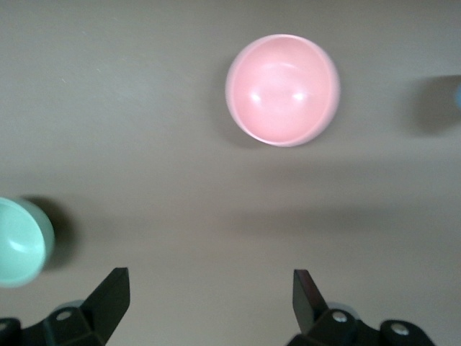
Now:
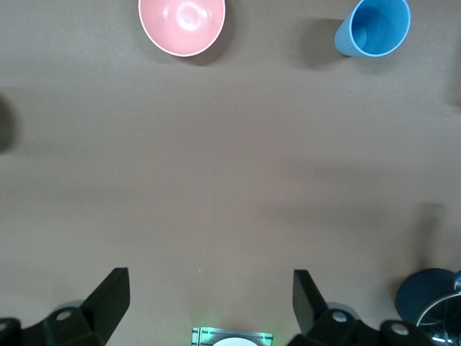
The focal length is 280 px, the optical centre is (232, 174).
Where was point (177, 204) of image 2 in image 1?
[276, 310]
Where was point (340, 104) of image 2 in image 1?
out of view
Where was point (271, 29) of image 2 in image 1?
[379, 98]
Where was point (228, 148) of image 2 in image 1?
[336, 238]
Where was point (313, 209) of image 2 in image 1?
[448, 299]
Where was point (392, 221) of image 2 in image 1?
out of view
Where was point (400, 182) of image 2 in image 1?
out of view
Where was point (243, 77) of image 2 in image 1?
[348, 155]
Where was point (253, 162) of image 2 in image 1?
[367, 251]
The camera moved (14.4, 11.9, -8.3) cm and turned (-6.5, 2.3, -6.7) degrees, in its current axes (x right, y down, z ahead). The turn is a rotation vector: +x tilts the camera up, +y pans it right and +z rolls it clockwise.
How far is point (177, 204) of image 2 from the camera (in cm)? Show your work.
In image 1: (276, 310)
Lens distortion: small
Without the rotation = (276, 310) rotated by (6.5, -2.3, 6.7) degrees = (249, 275)
Parallax in x = 249 - 177 = 72 px
Pixels from centre = 249 - 232 = 17 px
Depth = (focal length · move right - pixels from centre · move ahead) / parallax = (280 · 14.4 - 17 · (-8.3)) / 72 = (4032 - (-141.1)) / 72 = 4173.1 / 72 = 58.0 cm
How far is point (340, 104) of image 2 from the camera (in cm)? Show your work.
In image 1: out of view, so can't triangulate
Depth by eye ≈ 51.3 cm
